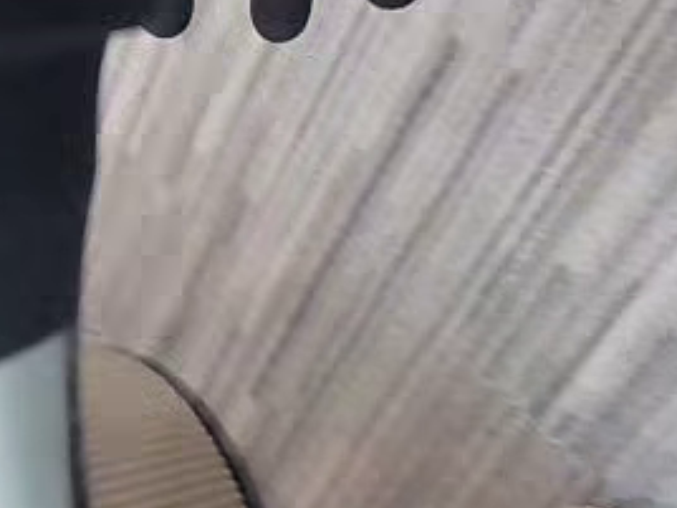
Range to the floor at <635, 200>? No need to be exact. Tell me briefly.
24in.
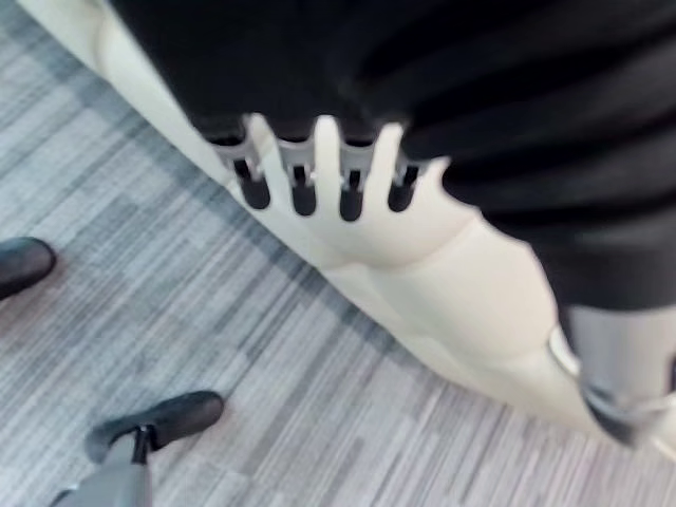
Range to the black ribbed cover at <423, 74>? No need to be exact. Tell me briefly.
3in.
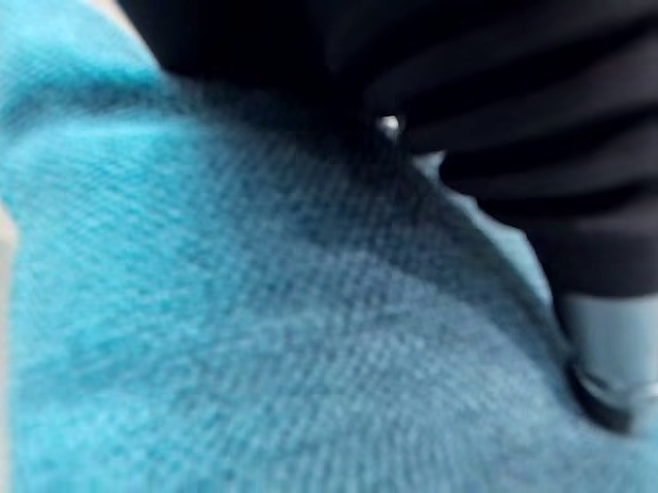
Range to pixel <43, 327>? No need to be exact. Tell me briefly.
3in.
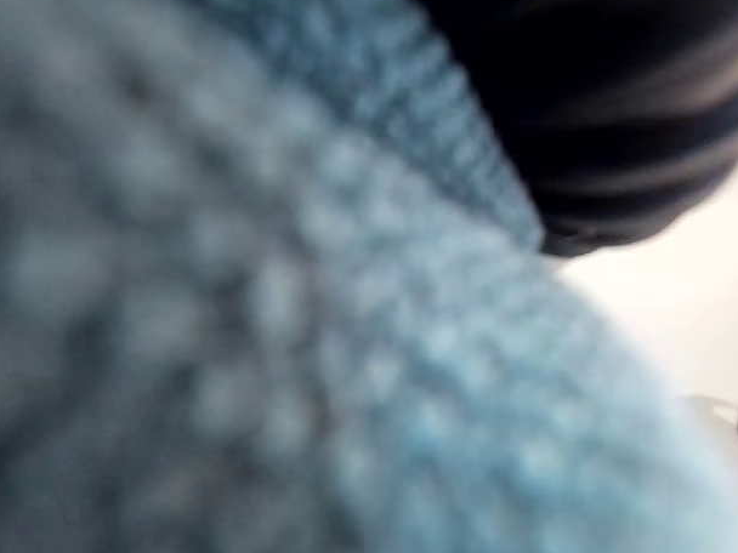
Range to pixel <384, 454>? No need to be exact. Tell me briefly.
1in.
